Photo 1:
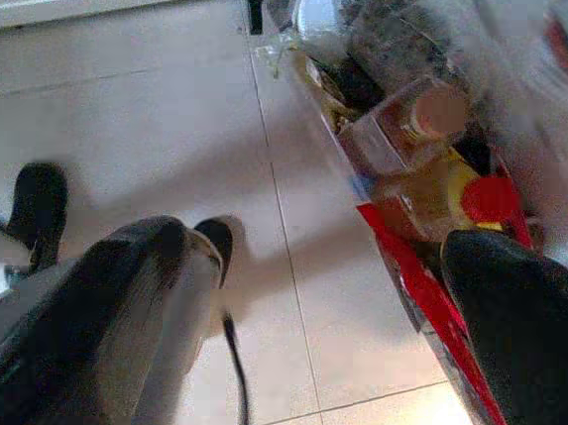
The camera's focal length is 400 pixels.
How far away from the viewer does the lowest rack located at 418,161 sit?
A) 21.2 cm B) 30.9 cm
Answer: B
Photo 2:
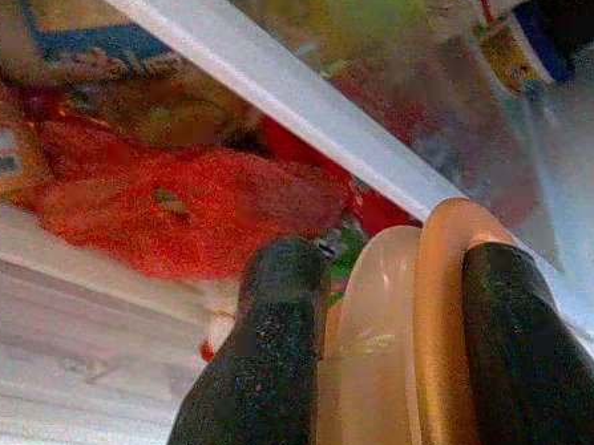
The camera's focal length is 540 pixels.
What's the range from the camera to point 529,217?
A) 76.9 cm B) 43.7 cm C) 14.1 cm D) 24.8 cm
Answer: B
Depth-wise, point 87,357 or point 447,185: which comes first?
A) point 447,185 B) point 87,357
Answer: A
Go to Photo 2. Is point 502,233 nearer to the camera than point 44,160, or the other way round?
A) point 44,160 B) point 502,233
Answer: B
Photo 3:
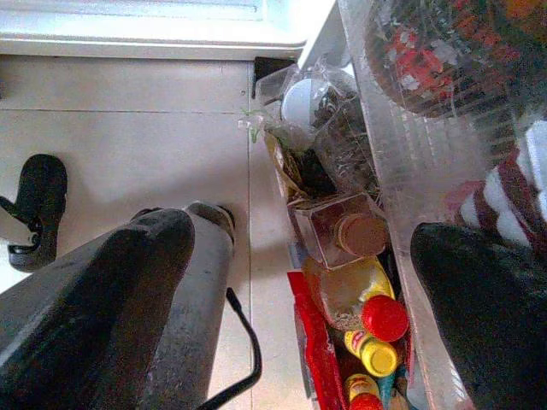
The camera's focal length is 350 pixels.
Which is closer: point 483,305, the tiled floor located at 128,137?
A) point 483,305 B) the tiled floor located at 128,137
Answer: A
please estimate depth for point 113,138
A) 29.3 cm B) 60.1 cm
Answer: B
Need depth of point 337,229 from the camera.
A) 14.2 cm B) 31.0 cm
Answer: B
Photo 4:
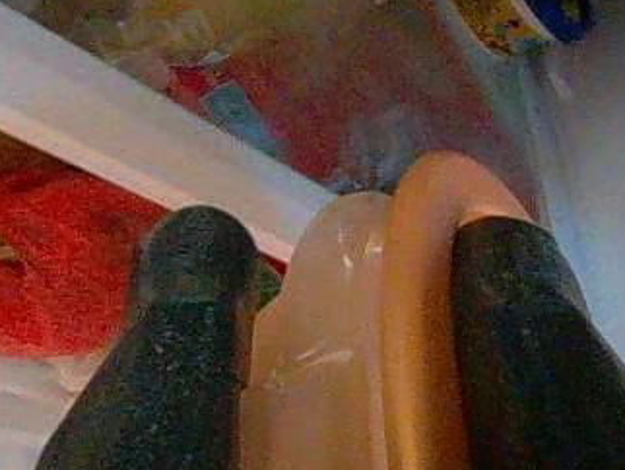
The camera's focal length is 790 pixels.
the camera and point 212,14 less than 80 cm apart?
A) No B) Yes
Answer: B
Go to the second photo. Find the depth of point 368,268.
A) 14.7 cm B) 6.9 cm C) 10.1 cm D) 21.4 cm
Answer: C
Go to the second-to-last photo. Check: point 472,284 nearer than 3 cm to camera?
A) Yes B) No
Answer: B
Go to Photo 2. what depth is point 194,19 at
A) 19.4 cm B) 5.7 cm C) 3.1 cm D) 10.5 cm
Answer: A
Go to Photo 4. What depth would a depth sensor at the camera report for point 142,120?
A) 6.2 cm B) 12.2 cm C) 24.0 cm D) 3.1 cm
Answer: C
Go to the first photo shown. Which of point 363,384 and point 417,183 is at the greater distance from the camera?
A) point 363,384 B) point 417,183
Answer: A
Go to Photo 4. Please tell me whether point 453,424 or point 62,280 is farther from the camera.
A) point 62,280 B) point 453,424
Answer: A
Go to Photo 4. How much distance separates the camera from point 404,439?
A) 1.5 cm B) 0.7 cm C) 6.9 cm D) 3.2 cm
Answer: C
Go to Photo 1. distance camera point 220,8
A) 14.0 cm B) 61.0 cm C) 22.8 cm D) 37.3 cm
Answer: B
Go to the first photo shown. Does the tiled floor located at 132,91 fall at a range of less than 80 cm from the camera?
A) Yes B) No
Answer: A
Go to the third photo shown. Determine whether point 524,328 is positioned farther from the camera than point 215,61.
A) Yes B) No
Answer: B
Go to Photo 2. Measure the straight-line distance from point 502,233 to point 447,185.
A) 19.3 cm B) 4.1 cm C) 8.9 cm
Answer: A
